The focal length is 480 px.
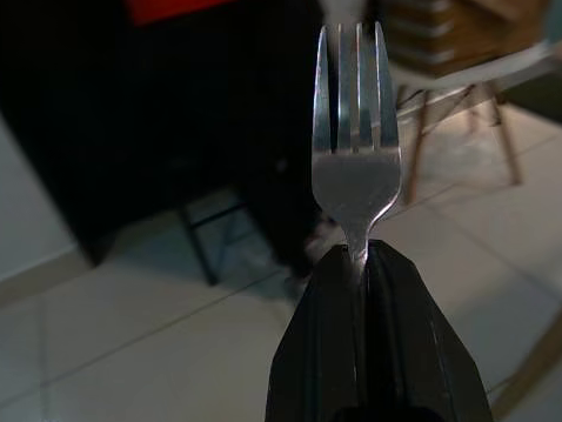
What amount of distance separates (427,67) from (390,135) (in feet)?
3.480

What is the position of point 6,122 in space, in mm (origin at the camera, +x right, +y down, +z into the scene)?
(-583, -189, 1035)

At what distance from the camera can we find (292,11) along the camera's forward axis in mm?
859

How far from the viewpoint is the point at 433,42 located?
1.041 m

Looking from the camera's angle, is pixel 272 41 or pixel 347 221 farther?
pixel 272 41

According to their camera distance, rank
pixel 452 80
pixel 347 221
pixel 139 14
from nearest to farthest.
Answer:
pixel 347 221 → pixel 139 14 → pixel 452 80

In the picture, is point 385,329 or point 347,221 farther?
point 347,221

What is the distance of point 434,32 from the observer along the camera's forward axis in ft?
3.369

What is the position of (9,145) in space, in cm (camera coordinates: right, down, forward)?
(-59.0, -14.5, 106.2)

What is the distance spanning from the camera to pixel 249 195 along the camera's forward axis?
3.193 feet

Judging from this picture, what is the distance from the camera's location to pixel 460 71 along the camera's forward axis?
1085 millimetres

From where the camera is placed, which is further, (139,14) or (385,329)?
(139,14)

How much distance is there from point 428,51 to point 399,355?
110.8 cm

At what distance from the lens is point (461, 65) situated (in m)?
1.078

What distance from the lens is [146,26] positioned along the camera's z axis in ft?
2.803

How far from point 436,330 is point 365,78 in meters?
0.077

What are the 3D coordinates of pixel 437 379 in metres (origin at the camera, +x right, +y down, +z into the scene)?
(0.023, 0.025, 0.070)

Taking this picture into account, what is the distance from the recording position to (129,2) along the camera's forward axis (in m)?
0.848

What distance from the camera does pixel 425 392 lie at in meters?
0.068

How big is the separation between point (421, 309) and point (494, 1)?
44.83 inches

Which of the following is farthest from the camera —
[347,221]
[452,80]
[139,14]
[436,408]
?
[452,80]

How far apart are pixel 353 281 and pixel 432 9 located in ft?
3.523
